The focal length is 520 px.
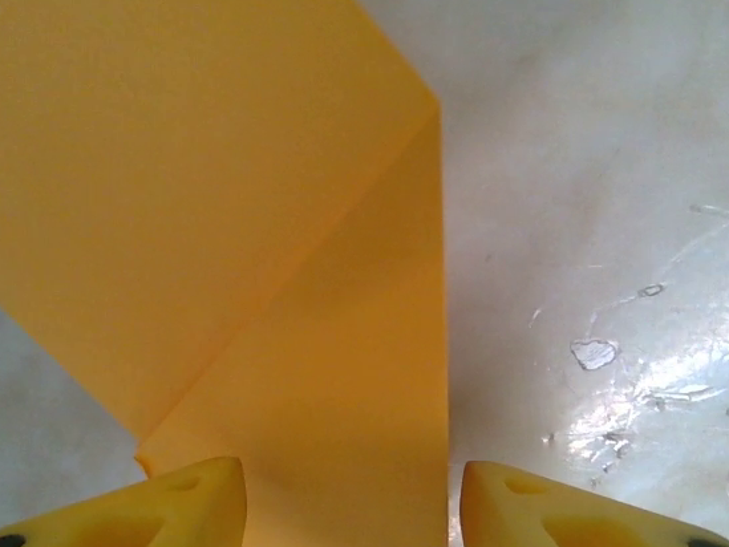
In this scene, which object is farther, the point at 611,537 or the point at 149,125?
the point at 149,125

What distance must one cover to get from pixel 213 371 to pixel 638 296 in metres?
0.09

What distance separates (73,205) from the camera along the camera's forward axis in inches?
4.54

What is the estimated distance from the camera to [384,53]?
0.339 ft

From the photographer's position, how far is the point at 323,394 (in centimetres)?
10.6

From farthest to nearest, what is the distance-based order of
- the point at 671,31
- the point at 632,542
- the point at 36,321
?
the point at 36,321 > the point at 671,31 > the point at 632,542

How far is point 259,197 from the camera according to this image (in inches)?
4.25

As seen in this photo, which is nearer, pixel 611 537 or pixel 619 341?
pixel 611 537

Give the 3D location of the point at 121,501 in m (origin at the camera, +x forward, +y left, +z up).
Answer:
(0.072, 0.035, -0.033)

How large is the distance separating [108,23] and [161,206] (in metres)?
0.04

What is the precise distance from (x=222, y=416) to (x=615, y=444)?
0.273 ft

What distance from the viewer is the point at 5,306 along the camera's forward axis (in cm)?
12.6

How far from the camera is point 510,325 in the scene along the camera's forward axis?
10.7 cm

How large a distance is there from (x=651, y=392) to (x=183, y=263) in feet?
0.33

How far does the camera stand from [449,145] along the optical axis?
105 mm

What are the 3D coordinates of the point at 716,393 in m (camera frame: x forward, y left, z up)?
(0.102, -0.069, -0.023)

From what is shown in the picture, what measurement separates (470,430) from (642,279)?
46mm

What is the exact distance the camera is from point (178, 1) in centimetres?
10.1

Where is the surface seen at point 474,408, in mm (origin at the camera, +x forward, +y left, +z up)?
(110, -23, -28)

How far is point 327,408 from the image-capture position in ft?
0.35

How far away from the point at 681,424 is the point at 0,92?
0.16 meters

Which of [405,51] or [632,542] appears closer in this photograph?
[632,542]

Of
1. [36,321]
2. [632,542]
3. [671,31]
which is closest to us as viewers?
[632,542]
